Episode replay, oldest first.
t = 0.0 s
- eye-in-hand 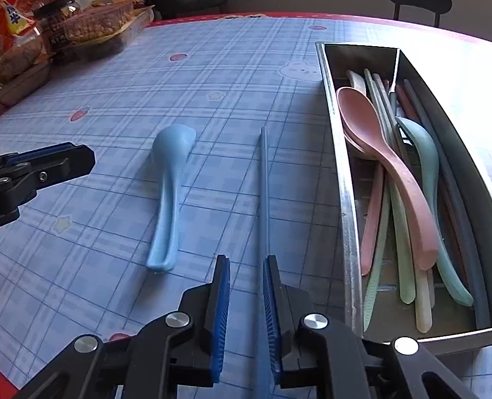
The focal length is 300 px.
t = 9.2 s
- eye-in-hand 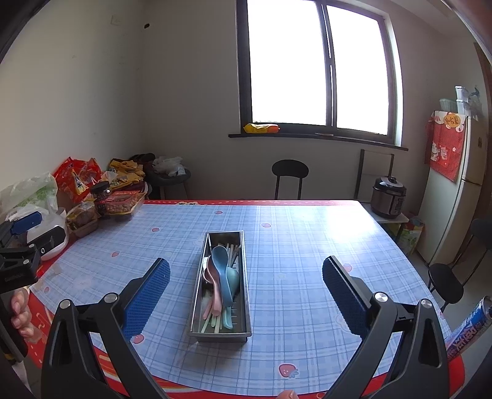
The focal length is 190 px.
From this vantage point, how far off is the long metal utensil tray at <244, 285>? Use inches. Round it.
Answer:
12
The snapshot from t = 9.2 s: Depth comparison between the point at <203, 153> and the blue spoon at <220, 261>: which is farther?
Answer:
point at <203, 153>
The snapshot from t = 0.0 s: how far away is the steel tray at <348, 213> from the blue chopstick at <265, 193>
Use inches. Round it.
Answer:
3
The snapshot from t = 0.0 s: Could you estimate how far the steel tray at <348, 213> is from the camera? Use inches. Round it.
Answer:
5
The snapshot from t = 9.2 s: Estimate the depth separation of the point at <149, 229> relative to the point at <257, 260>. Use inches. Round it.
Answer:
5
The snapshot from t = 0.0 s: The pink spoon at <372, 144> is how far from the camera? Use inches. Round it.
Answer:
7
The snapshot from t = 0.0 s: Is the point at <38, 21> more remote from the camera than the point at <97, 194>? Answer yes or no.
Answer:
yes
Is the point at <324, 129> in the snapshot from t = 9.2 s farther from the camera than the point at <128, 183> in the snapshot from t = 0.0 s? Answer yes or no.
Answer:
yes
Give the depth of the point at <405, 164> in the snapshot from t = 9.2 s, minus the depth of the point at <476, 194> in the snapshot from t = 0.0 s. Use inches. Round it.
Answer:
43
